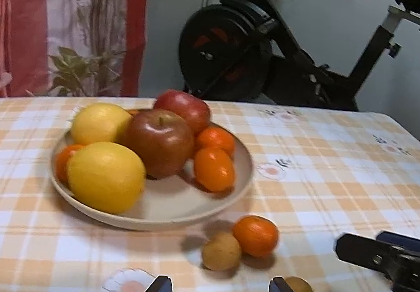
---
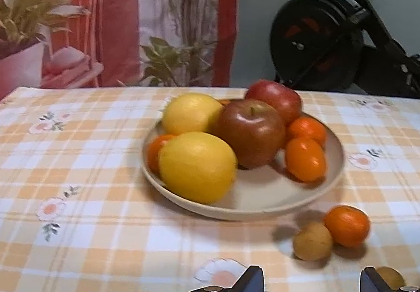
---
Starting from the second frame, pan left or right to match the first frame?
Right.
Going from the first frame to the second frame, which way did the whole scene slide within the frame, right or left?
Right.
